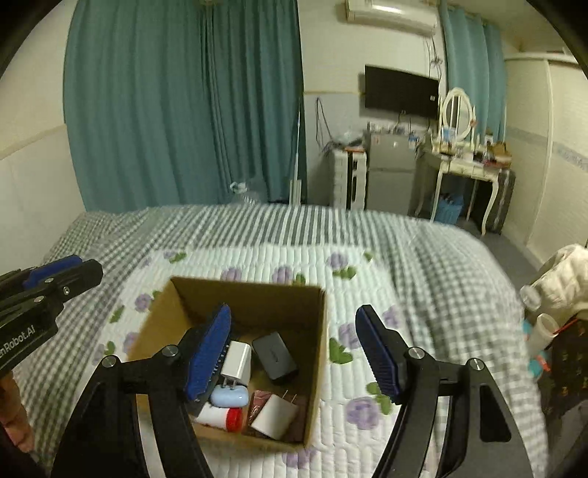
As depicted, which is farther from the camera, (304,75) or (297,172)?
(297,172)

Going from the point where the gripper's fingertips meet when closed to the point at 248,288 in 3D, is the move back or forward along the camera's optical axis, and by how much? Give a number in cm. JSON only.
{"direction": "forward", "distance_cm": 14.9}

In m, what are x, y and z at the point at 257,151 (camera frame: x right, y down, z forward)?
(-0.359, -0.953, 2.113)

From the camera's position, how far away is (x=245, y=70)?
1.665 metres

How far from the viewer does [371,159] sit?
1.623m

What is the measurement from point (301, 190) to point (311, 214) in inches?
67.61

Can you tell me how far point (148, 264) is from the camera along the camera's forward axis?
0.447m

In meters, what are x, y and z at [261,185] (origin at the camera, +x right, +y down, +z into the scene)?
(-0.310, -0.604, 2.166)

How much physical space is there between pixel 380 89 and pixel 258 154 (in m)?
1.345

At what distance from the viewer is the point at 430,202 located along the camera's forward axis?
183.3 cm

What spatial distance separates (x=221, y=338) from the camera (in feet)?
0.323

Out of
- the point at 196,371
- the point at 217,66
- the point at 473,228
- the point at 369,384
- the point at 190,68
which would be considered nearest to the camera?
the point at 196,371

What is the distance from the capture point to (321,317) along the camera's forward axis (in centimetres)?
24.6

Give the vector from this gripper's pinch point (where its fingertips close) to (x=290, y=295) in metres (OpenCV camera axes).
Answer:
(-0.004, 0.024, 0.147)

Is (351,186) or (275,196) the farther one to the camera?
(275,196)

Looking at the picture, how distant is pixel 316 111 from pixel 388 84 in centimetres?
73.3

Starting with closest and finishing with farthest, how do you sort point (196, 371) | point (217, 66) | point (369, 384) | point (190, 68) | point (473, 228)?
point (196, 371) < point (369, 384) < point (190, 68) < point (217, 66) < point (473, 228)

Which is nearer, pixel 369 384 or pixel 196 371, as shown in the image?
pixel 196 371

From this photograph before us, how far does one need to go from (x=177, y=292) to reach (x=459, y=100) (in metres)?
2.517

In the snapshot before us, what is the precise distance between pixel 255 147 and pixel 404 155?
4.579ft

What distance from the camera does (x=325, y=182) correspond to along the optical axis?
7.052ft

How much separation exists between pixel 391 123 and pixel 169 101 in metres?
1.895

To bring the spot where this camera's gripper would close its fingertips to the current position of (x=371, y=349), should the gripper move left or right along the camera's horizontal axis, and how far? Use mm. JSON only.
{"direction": "right", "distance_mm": 34}

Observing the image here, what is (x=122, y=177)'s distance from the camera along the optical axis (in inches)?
39.39

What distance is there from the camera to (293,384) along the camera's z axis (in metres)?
0.262

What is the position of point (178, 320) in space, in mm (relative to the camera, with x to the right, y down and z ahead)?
(-174, 112, 301)

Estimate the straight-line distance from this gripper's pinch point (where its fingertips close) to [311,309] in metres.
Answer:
0.166
